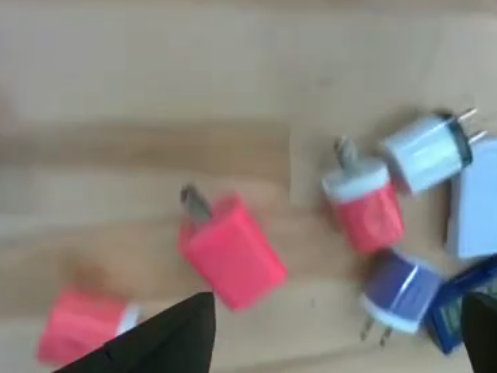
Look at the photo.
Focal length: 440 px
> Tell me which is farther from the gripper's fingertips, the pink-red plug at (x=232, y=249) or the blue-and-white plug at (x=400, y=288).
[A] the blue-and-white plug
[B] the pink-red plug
A
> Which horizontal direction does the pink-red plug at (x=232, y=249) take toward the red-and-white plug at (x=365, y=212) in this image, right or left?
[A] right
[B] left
A
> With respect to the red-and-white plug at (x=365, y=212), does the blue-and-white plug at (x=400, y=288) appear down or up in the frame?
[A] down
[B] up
A
